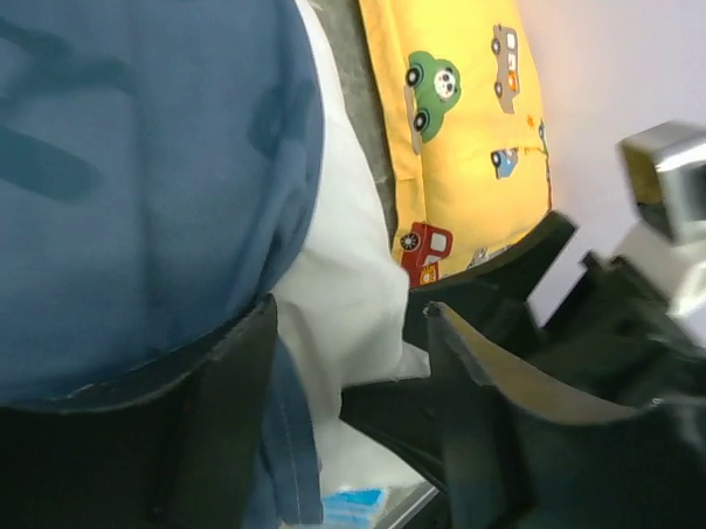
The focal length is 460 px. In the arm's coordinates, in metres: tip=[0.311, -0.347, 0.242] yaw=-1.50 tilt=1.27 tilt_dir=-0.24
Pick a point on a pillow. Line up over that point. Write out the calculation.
Pillow: at (456, 74)
Spot straight below the gripper: (304, 316)
Error right in the picture ≈ 0.243 m
Error up in the picture ≈ 0.279 m
Picture right, in the arm's axes = (cos(yaw), sin(yaw)) = (cos(-1.50), sin(-1.50)) = (0.071, -0.997)
Picture up, in the arm's axes = (-sin(yaw), cos(yaw)) = (0.997, 0.071)
Move = error right × picture right + error up × picture up = 0.243 × (0.071, -0.997) + 0.279 × (0.997, 0.071) = (0.295, -0.222) m
Target = tip + move = (0.311, -0.347) + (0.295, -0.222) = (0.606, -0.569) m
Length of the move = √(0.295² + (-0.222)²) = 0.369 m
Lined up before moving (within 0.02 m)? 0.369 ≥ 0.02, so no
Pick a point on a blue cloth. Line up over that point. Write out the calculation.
Blue cloth: at (159, 106)
Spot straight below the gripper: (304, 316)
Error right in the picture ≈ -0.062 m
Error up in the picture ≈ 0.054 m
Picture right, in the arm's axes = (cos(yaw), sin(yaw)) = (cos(-1.50), sin(-1.50)) = (0.071, -0.997)
Picture up, in the arm's axes = (-sin(yaw), cos(yaw)) = (0.997, 0.071)
Move = error right × picture right + error up × picture up = -0.062 × (0.071, -0.997) + 0.054 × (0.997, 0.071) = (0.049, 0.066) m
Target = tip + move = (0.311, -0.347) + (0.049, 0.066) = (0.360, -0.281) m
Length of the move = √(0.049² + 0.066²) = 0.082 m
Lined up before moving (within 0.02 m)? 0.082 ≥ 0.02, so no
